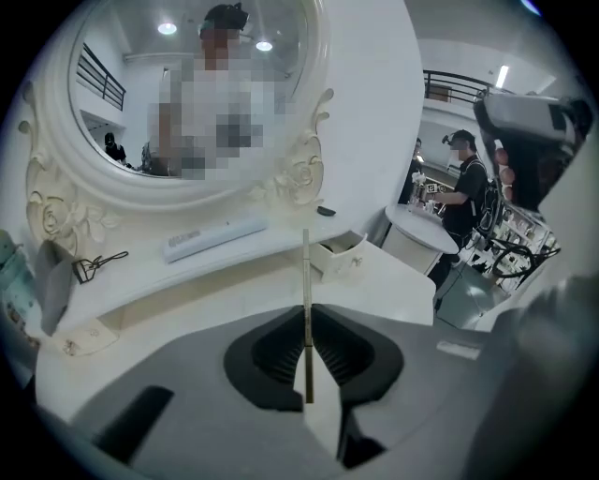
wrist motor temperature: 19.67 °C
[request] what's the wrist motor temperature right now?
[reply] 19.67 °C
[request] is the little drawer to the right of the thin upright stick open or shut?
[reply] it's pulled open.
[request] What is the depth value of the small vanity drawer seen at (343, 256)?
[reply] 27.7 cm
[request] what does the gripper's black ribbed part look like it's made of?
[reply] rubber or soft plastic
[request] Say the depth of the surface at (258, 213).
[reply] 31.6 cm
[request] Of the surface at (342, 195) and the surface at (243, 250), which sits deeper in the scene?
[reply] The surface at (342, 195)
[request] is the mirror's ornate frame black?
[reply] no, the mirror's frame is white or cream.
